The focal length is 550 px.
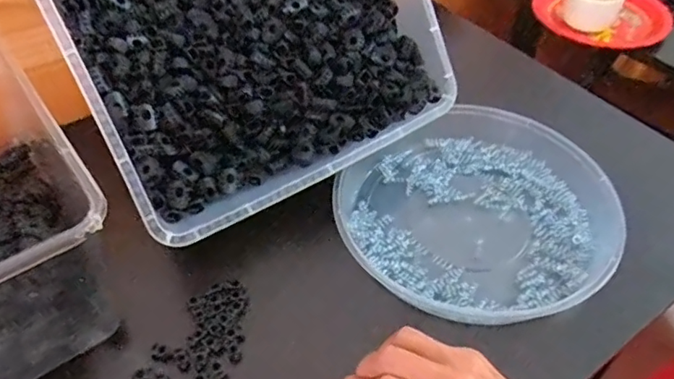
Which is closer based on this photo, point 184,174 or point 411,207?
point 184,174

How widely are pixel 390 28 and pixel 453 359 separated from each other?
30.4 centimetres

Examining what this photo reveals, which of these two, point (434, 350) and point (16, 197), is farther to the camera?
point (16, 197)

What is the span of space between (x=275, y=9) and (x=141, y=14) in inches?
4.52

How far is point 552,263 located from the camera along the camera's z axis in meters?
0.454

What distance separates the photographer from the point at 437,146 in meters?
0.550

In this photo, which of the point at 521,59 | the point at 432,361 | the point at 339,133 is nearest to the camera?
the point at 432,361

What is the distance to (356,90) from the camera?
478 millimetres

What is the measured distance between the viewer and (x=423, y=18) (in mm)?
487

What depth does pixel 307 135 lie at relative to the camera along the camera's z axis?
468 millimetres

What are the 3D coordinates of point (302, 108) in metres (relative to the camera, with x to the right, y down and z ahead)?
(-0.030, -0.069, 0.472)

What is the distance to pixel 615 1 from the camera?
68.9 centimetres

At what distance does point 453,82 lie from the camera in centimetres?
50.3

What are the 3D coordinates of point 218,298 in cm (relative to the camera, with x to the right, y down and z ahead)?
(-9.4, 8.6, 43.0)

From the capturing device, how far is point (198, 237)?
0.403 metres

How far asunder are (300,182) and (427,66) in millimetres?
167

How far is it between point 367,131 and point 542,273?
0.611 feet

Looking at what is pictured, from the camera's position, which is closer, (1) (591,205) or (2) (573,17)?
(1) (591,205)

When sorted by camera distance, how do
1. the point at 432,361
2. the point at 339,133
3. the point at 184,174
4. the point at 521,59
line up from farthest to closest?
the point at 521,59 > the point at 339,133 > the point at 184,174 > the point at 432,361

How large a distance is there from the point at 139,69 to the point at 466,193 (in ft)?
0.993

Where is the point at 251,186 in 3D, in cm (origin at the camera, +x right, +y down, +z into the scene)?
(-7.0, -0.3, 44.9)

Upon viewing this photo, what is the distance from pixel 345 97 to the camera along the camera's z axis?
0.476 m

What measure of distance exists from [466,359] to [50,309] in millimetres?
286
